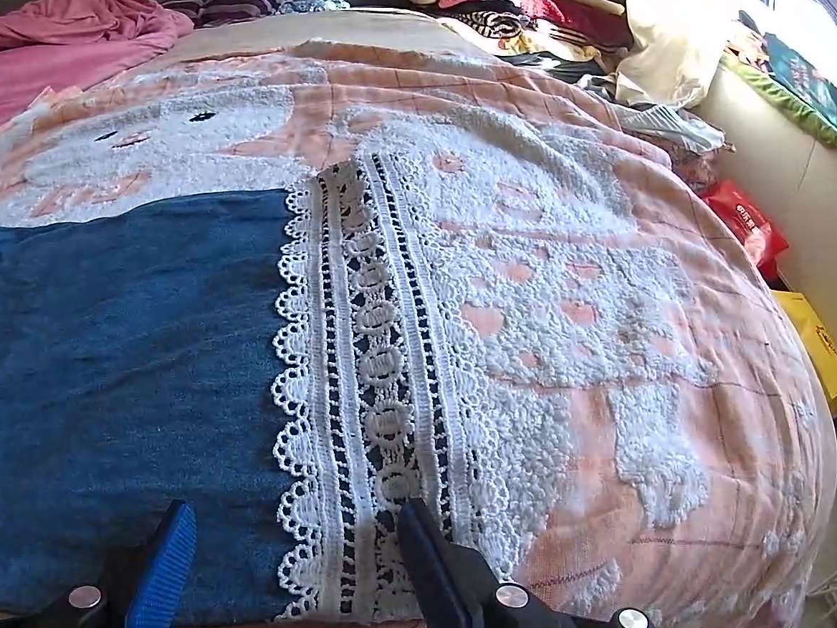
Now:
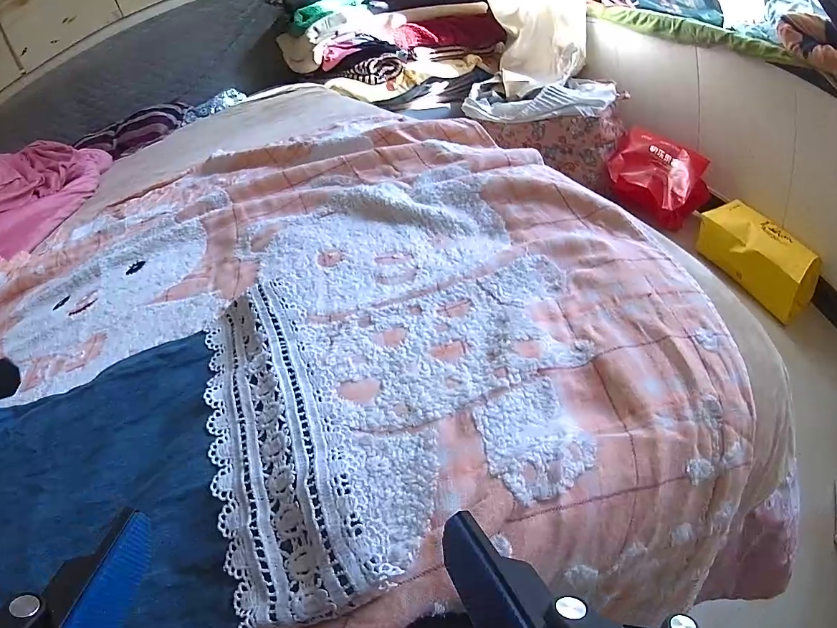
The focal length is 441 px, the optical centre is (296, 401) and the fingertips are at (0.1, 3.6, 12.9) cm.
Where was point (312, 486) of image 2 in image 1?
[441, 453]
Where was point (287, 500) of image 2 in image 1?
[398, 457]
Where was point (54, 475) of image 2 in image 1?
[41, 318]
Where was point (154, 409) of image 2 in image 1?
[194, 263]
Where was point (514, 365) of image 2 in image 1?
[652, 358]
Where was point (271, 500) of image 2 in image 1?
[367, 443]
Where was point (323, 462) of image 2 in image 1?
[455, 418]
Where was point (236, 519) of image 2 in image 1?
[307, 449]
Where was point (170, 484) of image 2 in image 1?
[204, 370]
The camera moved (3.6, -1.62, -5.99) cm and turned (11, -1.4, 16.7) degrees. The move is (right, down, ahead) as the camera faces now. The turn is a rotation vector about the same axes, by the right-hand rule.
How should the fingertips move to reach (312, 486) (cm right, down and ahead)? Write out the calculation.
Same point in image 1: (441, 453)
Lens distortion: small
Without the rotation = (441, 453) rotated by (-11, 1.4, -16.7) degrees = (480, 493)
Parallax in x = 480 − 312 = 168 px
Pixels from centre = 480 − 296 = 184 px
Depth = (focal length × move right − pixels from centre × move ahead) ÷ parallax = (441 × 3.6 − 184 × (-5.99)) ÷ 168 = (1587.6 − (-1102.16)) ÷ 168 = 2689.76 ÷ 168 = 16.0 cm
Right of the camera = (x − centre x) × depth ÷ focal length = (312 − 296) × 16.0 ÷ 441 = 0.6 cm
Down from the camera = (y − centre y) × depth ÷ focal length = (486 − 401) × 16.0 ÷ 441 = 3.1 cm
From the fingertips = (right, down, depth) − fingertips = (0.6, 3.1, 16.0) − (0.1, 3.6, 12.9) = (0.5, -0.5, 3.1) cm
Would closing now pinch that exact spot? no
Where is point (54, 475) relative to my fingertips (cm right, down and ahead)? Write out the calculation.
Same point in image 1: (41, 318)
Lens distortion: too large to triangulate
Depth ≈ 25.1 cm
Right of the camera ≈ -15.7 cm
Down from the camera ≈ 4.8 cm
From the fingertips = (right, down, depth) − fingertips = (-15.7, 4.8, 25.1) − (0.1, 3.6, 12.9) = (-15.8, 1.2, 12.2) cm
Would closing now pinch that exact spot? no
